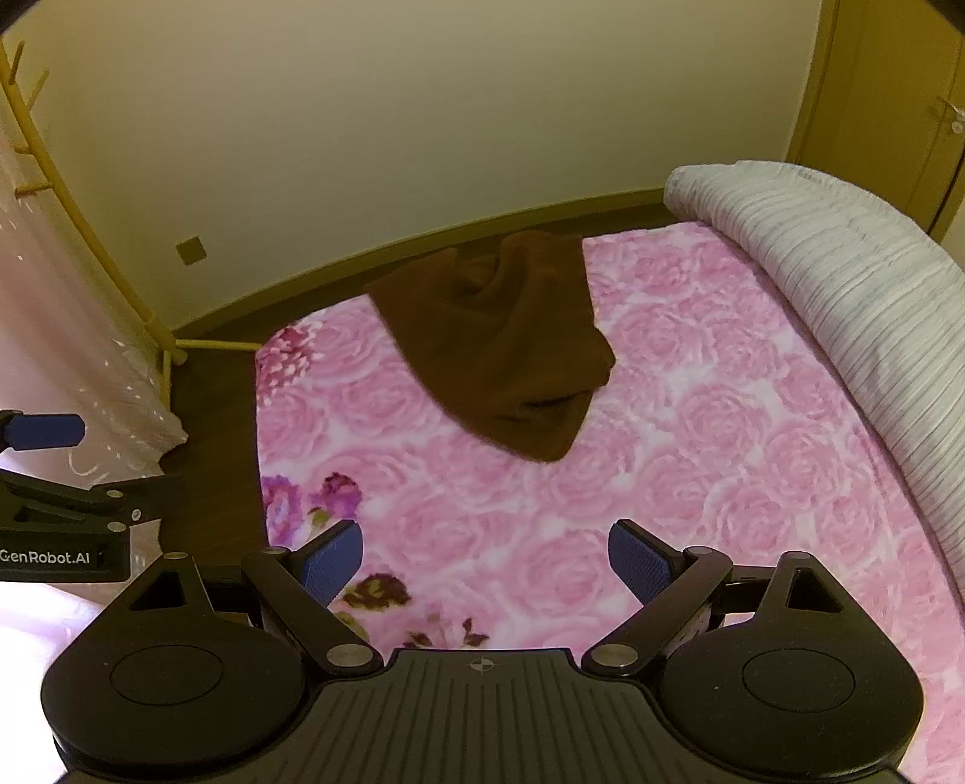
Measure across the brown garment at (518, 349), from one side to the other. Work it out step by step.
True size ~ 22.4 cm
Edges: (419, 378), (595, 327)
Apparent size = sqrt((595 - 419)**2 + (378 - 327)**2) = 183 px
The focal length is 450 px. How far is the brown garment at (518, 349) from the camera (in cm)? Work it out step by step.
Depth = focal length * true size / apparent size = 450 * 22.4 / 183 = 55.1 cm
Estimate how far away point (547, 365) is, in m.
0.496
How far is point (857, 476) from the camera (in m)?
0.436
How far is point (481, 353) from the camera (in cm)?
50.4
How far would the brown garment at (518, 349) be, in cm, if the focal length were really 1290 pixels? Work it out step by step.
Depth = focal length * true size / apparent size = 1290 * 22.4 / 183 = 157.9 cm
